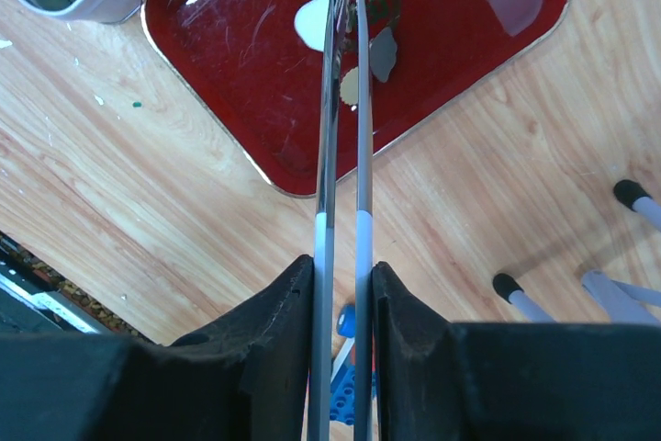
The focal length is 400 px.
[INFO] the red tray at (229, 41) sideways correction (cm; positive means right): -8.1
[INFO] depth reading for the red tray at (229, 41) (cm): 26.1
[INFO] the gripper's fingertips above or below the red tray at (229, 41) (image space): below
